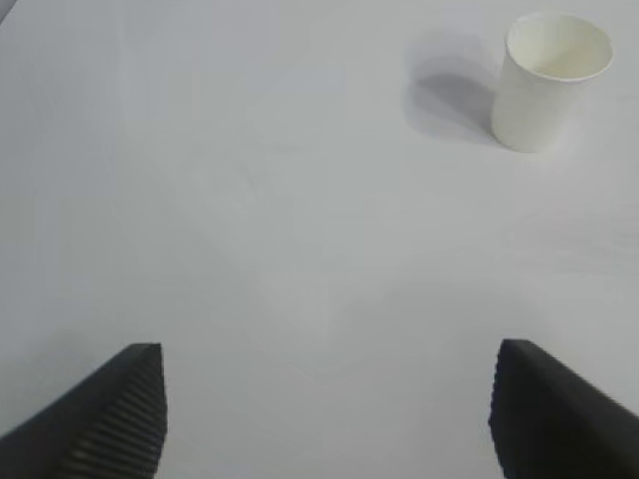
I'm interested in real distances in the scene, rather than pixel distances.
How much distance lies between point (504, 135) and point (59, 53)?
374 mm

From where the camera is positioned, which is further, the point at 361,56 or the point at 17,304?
the point at 361,56

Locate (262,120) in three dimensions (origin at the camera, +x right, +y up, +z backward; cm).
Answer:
(-4.5, 9.5, -49.5)

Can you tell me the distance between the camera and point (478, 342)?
15.39 inches

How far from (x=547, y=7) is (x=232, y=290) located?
1.294 feet

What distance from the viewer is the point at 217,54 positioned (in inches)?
21.06

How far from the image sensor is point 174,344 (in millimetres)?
392

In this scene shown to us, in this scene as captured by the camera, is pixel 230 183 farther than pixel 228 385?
Yes

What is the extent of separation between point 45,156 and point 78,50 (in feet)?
0.383

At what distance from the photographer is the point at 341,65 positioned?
0.528 m

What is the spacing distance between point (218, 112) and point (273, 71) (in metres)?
0.063

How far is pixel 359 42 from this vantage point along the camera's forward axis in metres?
0.543

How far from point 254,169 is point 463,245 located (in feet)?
0.536

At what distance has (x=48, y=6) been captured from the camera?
56.8 centimetres

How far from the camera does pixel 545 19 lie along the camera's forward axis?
43.9 centimetres

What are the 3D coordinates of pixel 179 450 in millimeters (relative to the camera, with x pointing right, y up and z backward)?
(-79, -119, -356)

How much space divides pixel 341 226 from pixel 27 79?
0.293m

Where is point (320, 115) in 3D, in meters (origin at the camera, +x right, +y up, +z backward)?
(0.001, 0.099, -0.498)

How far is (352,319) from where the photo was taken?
401 millimetres

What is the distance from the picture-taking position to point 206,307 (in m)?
0.406
